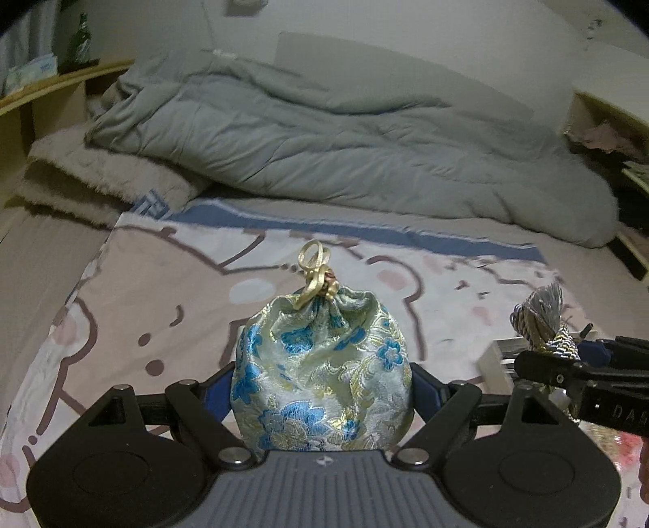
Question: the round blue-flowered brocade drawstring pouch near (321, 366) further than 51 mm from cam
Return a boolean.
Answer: true

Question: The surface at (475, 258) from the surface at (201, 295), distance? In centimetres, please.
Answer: 52.7 cm

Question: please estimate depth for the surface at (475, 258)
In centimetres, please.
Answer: 58.0 cm

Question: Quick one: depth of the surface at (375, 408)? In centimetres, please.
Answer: 11.7 cm

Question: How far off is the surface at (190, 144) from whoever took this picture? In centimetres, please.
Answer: 50.3 cm

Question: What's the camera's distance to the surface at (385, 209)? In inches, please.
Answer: 27.1 in

